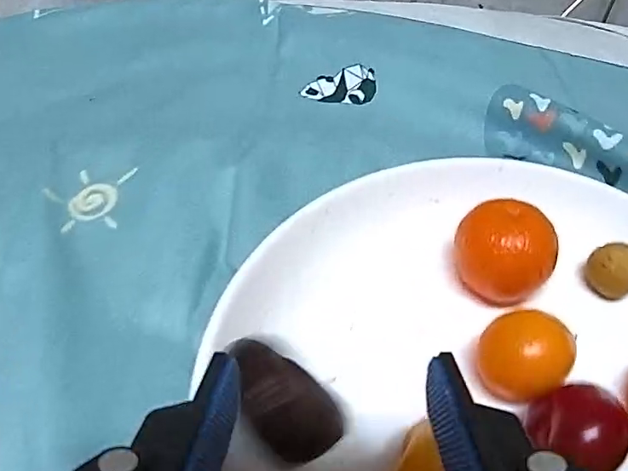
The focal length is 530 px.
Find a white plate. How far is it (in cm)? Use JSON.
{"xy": [351, 284], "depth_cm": 21.9}
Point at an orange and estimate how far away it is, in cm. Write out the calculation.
Position in the image: (502, 241)
Opposite edges: (467, 213), (540, 286)
Size in the image = sqrt((540 - 467)^2 + (286 - 213)^2) = 103 px
Actual size ≈ 4.4 cm
Distance from the camera = focal length * actual size / size in the image = 530 * 4.4 / 103 = 22.6 cm
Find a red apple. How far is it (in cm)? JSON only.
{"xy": [578, 422], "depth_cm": 14.7}
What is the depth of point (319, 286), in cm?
21.1
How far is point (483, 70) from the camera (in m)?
0.382
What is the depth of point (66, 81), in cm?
33.5
